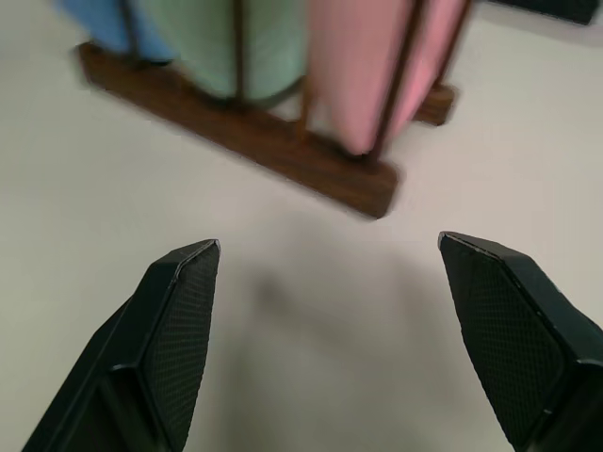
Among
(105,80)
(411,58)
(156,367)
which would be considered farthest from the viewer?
(105,80)

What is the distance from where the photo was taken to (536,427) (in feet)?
0.207

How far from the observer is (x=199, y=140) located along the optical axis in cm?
21.2

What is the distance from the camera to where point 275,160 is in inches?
7.55

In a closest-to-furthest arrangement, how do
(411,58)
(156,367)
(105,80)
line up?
(156,367) → (411,58) → (105,80)

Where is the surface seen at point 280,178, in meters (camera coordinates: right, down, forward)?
(-0.009, -0.025, 0.195)

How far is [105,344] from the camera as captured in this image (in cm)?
6.0

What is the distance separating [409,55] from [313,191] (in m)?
0.078

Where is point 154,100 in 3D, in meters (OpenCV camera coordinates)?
(-0.081, -0.072, 0.211)

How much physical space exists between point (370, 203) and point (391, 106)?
0.150 ft

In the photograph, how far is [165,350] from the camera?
6.4 cm

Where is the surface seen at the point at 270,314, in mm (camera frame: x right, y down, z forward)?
(-9, 32, 134)

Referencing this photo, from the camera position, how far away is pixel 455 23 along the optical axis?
0.196 meters

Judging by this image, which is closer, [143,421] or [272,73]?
[143,421]

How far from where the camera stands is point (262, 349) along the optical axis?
0.121 metres

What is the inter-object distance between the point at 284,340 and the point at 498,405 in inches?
2.73

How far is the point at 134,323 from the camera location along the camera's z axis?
63mm

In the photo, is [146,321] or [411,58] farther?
[411,58]

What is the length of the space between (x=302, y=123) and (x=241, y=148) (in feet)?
0.123

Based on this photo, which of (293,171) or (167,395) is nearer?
(167,395)

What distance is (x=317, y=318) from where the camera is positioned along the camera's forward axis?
0.135 metres

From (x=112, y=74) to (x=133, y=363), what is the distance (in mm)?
215
